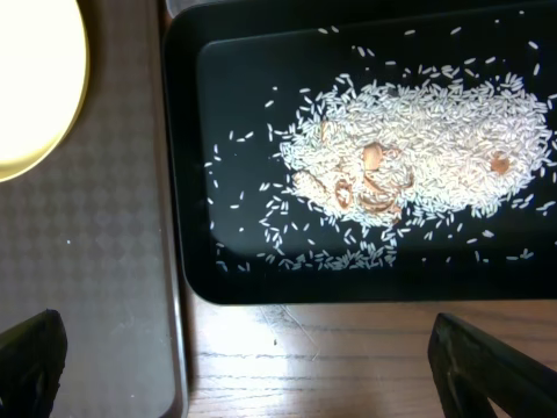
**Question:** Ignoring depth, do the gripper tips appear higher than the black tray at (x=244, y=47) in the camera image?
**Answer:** no

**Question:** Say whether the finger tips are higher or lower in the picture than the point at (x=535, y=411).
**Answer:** higher

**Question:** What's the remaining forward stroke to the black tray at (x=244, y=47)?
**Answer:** approximately 8.3 inches

